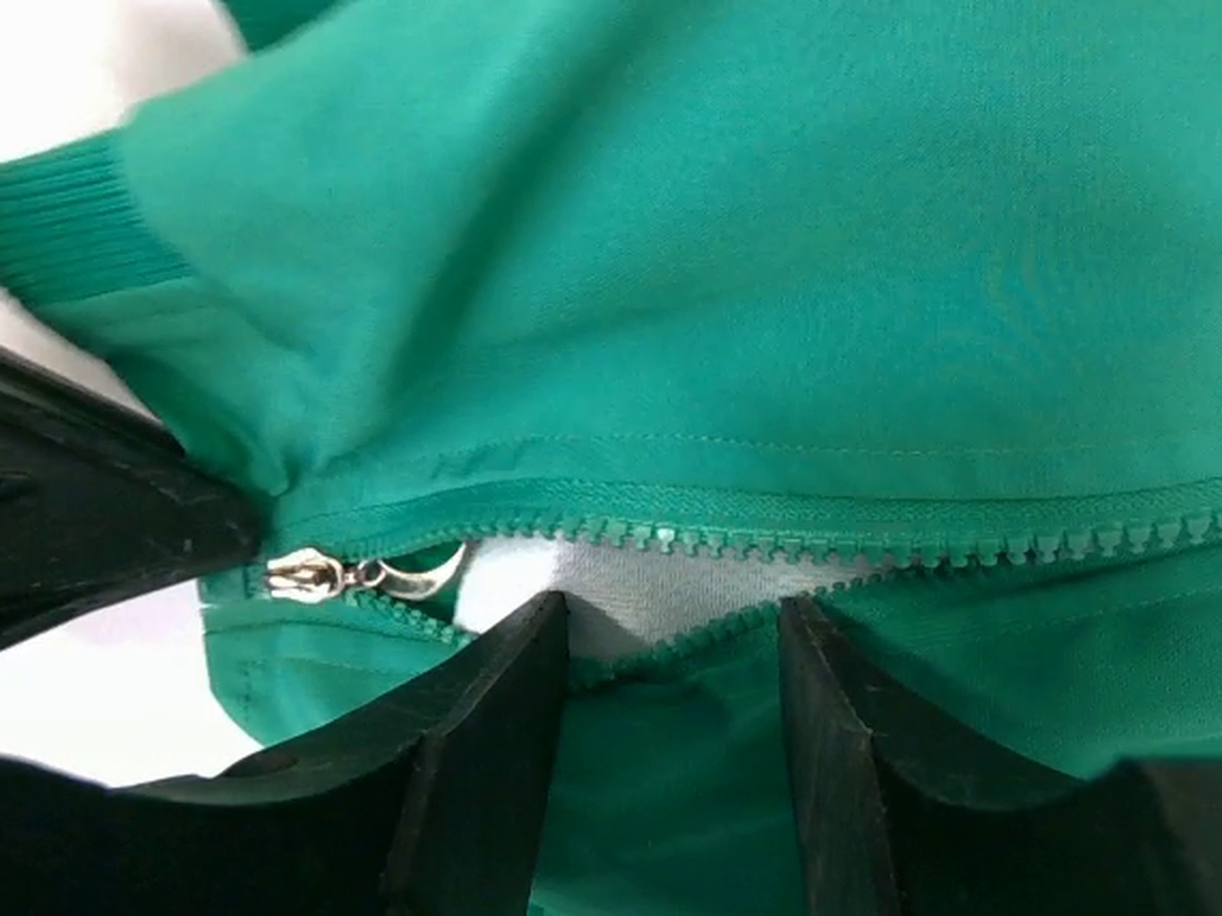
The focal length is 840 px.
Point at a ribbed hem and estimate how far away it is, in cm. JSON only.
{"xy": [73, 236], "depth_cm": 11.6}
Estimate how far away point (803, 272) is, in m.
0.11
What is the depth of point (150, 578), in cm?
13.8
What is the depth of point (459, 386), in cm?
12.5
